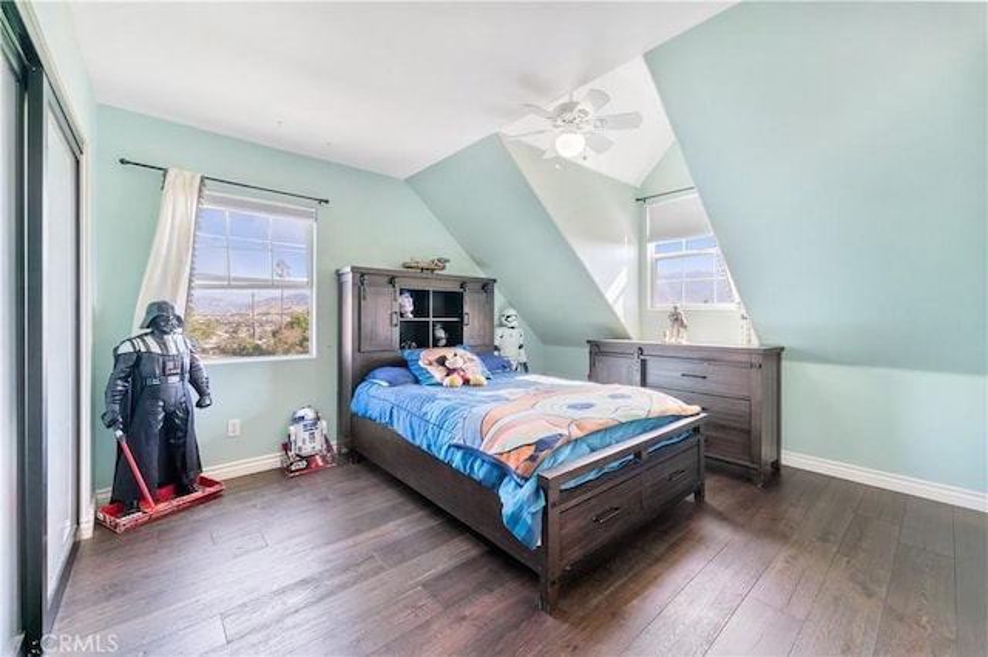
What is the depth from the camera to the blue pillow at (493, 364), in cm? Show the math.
Edges: (477, 354), (513, 370)
Real size parallel to the image plane ≈ 37.7 cm
Size in pixels = √((513 − 477)² + (370 − 354)²) = 39 px
Focal length ≈ 410 px
Depth = focal length × real size ÷ size in pixels = 410 × 37.7 ÷ 39 = 396.3 cm
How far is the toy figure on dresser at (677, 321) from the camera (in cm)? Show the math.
Edges: (677, 305), (675, 343)
Real size parallel to the image plane ≈ 36.2 cm
Size in pixels = √((677 − 675)² + (343 − 305)²) = 38 px
Depth = focal length × real size ÷ size in pixels = 410 × 36.2 ÷ 38 = 390.6 cm
